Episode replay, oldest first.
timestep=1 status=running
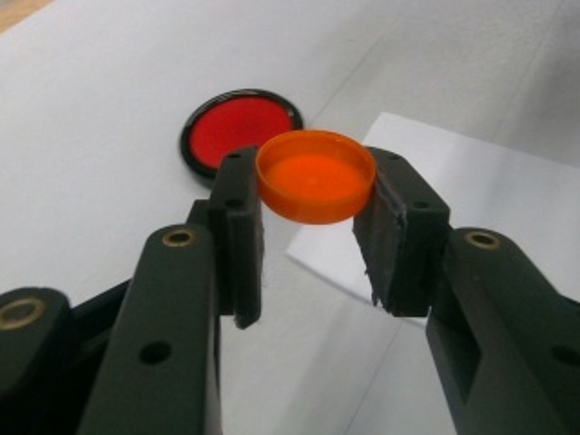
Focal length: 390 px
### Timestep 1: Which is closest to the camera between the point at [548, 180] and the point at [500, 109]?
point at [548, 180]

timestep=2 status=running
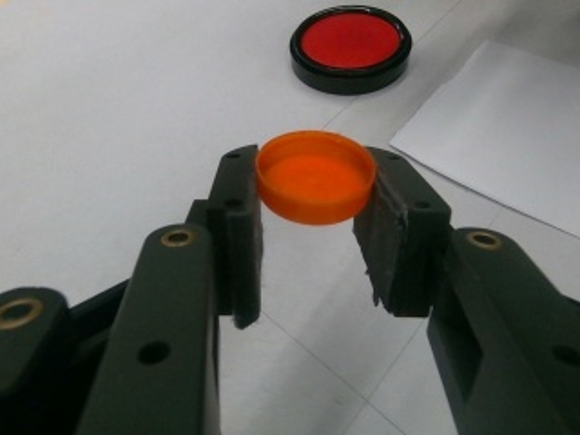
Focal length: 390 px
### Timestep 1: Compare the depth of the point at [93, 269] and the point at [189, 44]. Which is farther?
point at [189, 44]

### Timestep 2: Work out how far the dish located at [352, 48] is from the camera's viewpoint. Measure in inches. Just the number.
8.6

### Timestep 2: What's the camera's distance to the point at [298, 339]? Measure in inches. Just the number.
5.6

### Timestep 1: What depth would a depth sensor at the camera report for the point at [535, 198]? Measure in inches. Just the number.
7.2

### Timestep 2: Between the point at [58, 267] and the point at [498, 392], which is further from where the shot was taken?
point at [58, 267]

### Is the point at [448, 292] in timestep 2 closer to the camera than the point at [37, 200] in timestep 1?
Yes

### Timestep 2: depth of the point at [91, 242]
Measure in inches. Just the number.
6.8

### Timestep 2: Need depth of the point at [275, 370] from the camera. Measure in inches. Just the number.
5.4

